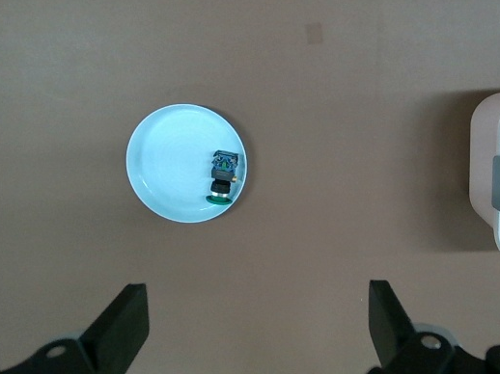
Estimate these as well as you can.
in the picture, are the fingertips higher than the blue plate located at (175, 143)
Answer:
no
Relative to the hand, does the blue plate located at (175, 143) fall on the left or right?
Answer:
left
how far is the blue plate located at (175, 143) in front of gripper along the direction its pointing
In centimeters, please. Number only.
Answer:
41.5
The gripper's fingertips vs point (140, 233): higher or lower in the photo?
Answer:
lower
